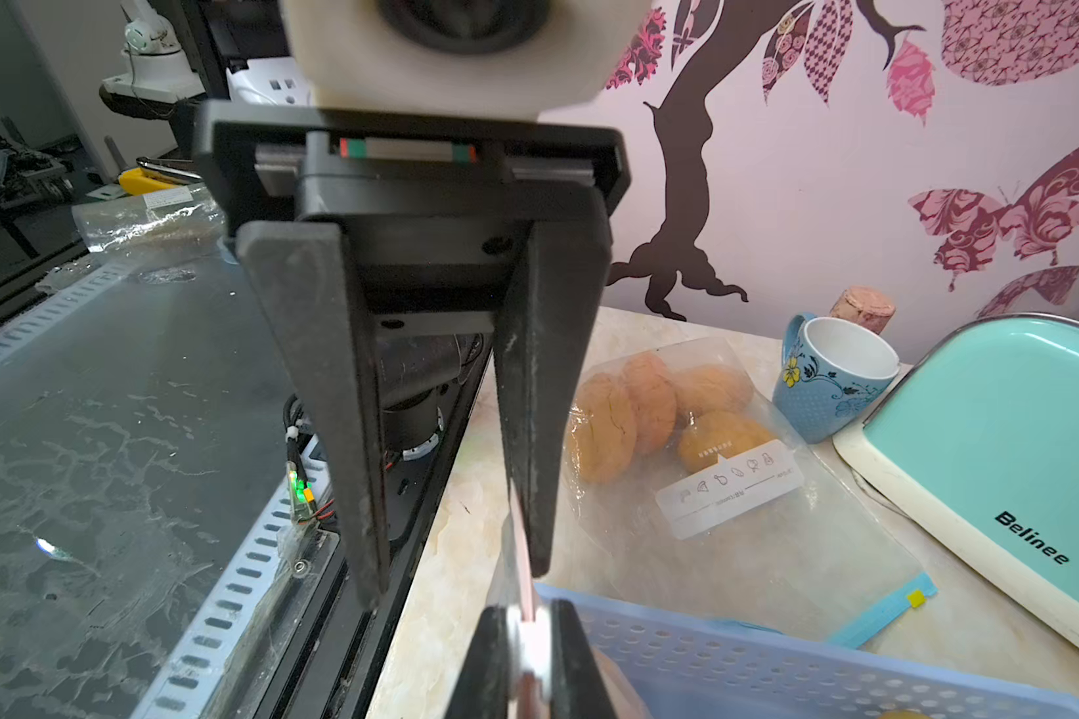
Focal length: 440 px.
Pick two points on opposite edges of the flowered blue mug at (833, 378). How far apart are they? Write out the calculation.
Real size ≈ 11.4 cm
Edge pixels: (786, 328), (863, 410)
Size in the image = √((863 - 786)² + (410 - 328)²) = 112 px
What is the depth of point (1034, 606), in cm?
33.8
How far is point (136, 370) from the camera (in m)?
0.444
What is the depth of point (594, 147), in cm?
11.4
